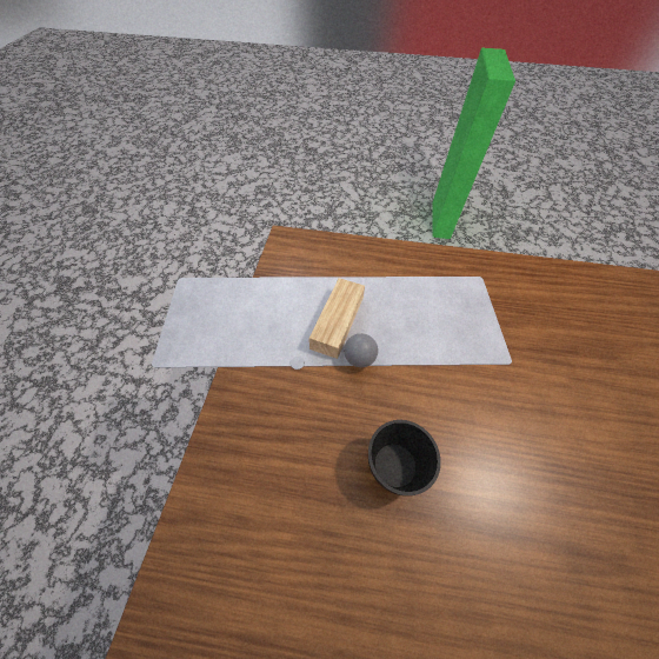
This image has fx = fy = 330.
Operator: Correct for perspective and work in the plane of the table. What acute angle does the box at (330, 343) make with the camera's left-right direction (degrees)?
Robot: 69
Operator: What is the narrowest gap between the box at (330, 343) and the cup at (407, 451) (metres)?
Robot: 0.15
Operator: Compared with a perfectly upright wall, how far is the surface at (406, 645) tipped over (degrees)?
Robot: 90
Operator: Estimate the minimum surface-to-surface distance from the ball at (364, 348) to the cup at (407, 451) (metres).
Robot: 0.11
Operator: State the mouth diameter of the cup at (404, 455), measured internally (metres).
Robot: 0.08
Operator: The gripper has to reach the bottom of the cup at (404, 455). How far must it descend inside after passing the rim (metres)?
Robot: 0.06
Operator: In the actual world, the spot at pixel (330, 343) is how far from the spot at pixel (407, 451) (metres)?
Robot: 0.20
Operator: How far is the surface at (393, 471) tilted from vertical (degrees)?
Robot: 90
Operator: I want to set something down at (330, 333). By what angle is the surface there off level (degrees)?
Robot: 0
